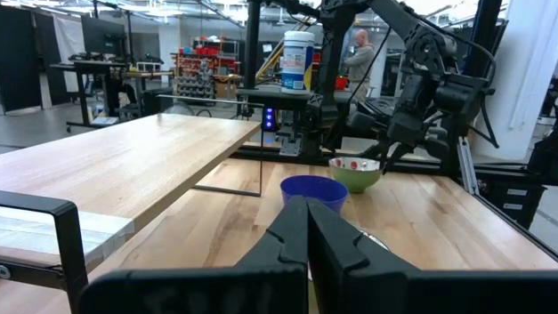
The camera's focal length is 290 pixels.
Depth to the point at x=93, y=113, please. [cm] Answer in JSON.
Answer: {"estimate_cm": 363}
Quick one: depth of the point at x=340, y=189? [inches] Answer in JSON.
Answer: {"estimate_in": 21}
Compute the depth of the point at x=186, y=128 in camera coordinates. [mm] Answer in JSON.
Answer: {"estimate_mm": 417}
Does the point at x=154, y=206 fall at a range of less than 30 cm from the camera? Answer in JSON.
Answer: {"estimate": true}
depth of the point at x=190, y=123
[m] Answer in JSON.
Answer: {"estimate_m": 0.45}
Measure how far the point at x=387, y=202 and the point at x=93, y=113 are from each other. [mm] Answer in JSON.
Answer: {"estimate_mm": 4024}
